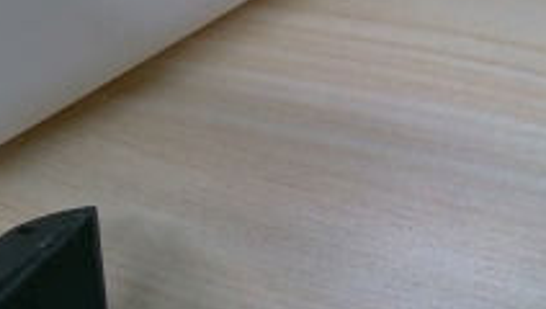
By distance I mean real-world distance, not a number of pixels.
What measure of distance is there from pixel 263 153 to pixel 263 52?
0.030m

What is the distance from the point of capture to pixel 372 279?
0.388 ft

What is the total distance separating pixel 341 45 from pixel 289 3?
0.020 m

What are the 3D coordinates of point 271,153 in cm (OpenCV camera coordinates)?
(0.0, 0.0, 13.5)

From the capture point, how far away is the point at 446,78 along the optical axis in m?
0.139

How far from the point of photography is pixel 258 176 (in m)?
0.133

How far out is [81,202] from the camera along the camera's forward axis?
0.136m

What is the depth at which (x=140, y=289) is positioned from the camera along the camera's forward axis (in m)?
0.124

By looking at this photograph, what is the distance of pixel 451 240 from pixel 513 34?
0.060m

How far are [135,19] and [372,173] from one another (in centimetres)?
6.7

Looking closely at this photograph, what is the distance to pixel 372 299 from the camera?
0.381 ft

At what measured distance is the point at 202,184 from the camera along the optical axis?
134mm

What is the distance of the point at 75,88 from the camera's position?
13.6 centimetres

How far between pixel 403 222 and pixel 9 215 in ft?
0.303

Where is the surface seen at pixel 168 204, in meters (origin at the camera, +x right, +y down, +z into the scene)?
(-0.024, 0.012, 0.132)

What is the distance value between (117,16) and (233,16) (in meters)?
0.033

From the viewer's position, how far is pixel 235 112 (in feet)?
0.466

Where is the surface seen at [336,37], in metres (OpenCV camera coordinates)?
(0.017, -0.031, 0.149)
